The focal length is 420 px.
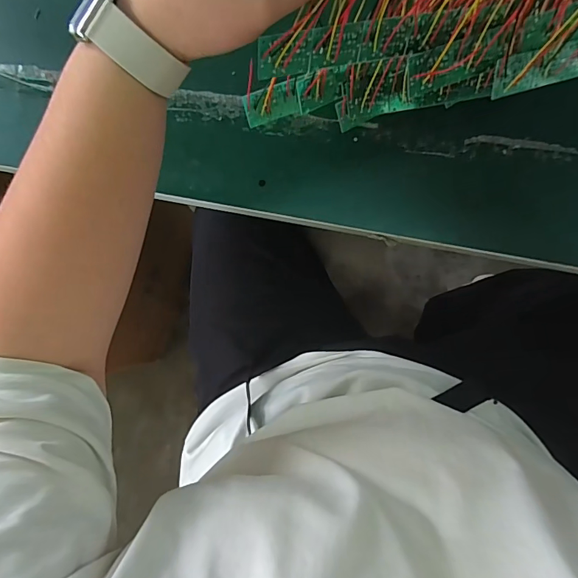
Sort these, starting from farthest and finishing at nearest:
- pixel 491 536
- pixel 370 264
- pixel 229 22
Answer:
pixel 370 264
pixel 491 536
pixel 229 22

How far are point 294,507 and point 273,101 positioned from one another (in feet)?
0.980

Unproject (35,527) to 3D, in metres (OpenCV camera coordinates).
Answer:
(-0.111, 0.104, 0.180)

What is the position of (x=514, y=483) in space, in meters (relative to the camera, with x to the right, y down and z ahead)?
(0.147, 0.127, 0.284)

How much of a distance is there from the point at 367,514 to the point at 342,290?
89.6 cm

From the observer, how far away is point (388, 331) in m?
1.133

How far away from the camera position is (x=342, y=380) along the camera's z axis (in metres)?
0.399

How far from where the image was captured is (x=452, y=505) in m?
0.272

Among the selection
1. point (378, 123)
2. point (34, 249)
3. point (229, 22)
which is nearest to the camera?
point (229, 22)

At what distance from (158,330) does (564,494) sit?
2.996 feet

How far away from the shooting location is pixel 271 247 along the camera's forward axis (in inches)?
20.66

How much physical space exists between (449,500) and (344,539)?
0.098 metres

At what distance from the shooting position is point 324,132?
1.260 feet

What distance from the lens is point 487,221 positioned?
0.387 meters

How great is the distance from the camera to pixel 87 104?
20.7 cm

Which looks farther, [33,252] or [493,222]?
[493,222]

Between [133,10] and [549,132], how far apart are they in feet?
1.799

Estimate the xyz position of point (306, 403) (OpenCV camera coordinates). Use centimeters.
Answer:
(1.6, 10.8, 39.9)

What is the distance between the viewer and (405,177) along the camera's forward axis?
1.272ft

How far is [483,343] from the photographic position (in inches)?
29.33

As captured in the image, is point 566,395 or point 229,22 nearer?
point 229,22

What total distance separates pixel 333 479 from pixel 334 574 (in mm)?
67

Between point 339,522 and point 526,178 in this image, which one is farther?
point 526,178
